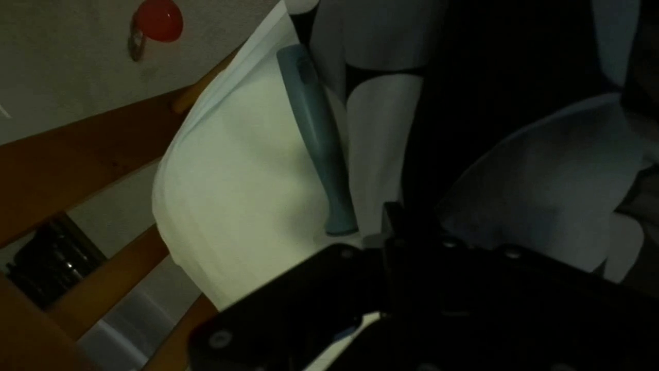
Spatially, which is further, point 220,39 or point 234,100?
point 220,39

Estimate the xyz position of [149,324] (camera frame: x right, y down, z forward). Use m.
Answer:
(-0.744, 0.567, 1.546)

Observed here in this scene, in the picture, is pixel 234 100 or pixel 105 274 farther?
pixel 105 274

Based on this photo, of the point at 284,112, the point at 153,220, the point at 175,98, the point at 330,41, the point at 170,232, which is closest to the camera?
the point at 330,41

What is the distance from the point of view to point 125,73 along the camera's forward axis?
1.149 m

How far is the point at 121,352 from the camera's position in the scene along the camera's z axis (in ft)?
4.627

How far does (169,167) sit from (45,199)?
0.388 ft

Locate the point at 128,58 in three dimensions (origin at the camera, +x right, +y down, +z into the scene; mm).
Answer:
(-600, -378, 1122)

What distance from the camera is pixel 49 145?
1.220 feet

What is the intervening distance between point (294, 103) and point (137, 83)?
3.578ft

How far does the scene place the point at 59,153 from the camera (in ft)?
1.237

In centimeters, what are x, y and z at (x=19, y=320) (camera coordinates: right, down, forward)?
(-24.4, 10.5, 29.6)

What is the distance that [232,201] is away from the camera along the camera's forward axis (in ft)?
1.097

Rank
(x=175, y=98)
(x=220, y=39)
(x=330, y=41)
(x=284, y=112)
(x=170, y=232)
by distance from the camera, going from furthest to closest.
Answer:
1. (x=220, y=39)
2. (x=175, y=98)
3. (x=170, y=232)
4. (x=284, y=112)
5. (x=330, y=41)

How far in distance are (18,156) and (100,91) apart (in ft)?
3.297

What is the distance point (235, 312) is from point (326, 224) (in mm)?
186

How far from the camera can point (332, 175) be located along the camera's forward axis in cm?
26.8

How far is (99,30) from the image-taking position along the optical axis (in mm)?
1099

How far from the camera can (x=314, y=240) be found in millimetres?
320

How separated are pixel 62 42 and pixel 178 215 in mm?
1137

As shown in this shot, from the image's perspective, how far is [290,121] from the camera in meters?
0.304

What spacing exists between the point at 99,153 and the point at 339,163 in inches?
11.84
